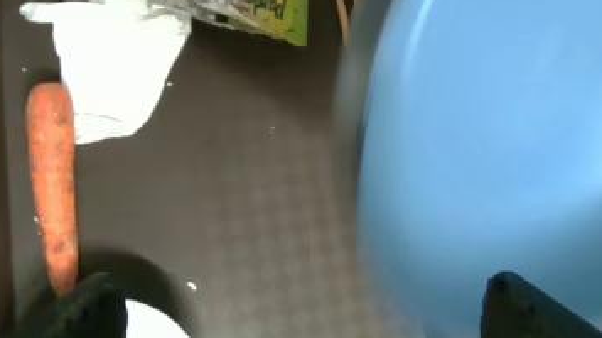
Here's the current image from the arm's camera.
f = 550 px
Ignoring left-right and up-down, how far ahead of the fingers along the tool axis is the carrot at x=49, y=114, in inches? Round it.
Roughly 9 in.
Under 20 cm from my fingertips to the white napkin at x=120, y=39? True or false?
False.
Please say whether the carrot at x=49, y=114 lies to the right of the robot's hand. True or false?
False.
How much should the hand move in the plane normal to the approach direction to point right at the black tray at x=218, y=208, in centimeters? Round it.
The sideways and vertical offset from the gripper's axis to the black tray at x=218, y=208 is 6 cm left and 16 cm down.
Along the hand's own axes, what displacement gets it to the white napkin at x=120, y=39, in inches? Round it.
It's 5 in left, 2 in down and 11 in forward.
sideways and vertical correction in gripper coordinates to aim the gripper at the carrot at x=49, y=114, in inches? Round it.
The sideways and vertical offset from the gripper's axis to the carrot at x=49, y=114 is 6 in left and 3 in down.
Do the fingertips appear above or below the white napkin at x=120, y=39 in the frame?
The fingertips appear below the white napkin at x=120, y=39 in the frame.
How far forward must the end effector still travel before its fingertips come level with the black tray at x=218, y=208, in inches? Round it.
Close to 10 in.
